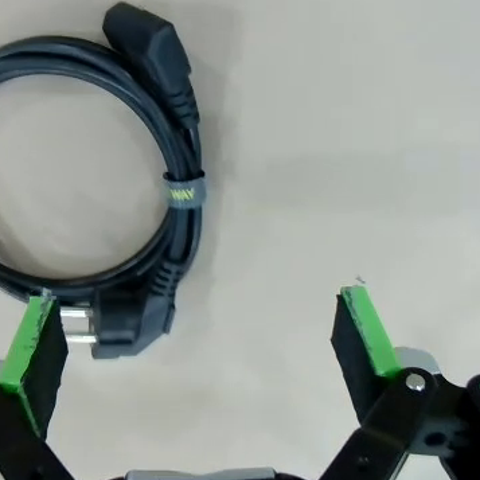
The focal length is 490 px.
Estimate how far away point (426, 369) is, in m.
0.099
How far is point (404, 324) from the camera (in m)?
0.253
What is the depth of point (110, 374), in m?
0.271
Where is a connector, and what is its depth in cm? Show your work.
Position in the image: (140, 34)
Edges: (144, 74), (180, 42)
Span in the image = √((180 - 144)² + (74 - 42)²) = 48 px
True span ≈ 1.9 cm
Depth = focal length · true span / span in the image = 490 · 1.9 / 48 = 19.4 cm
